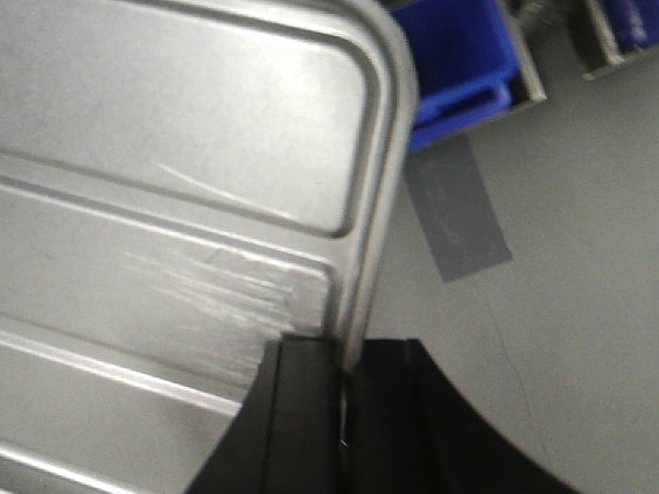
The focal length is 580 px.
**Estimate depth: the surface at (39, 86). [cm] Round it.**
Its depth is about 13 cm.

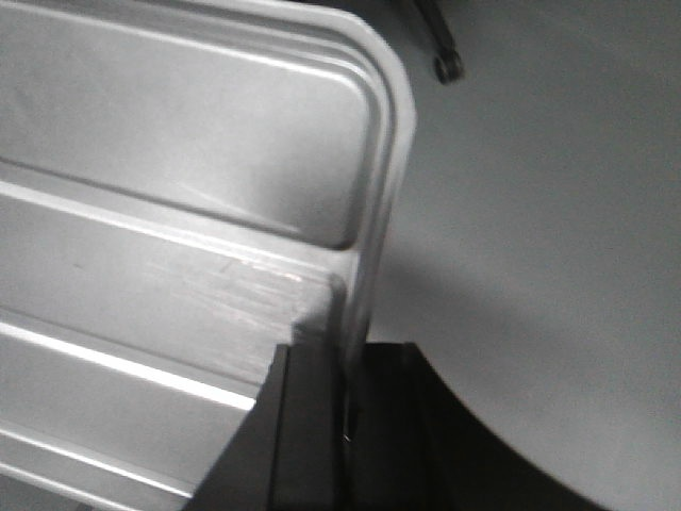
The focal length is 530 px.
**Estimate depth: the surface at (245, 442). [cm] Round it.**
Its depth is about 8 cm.

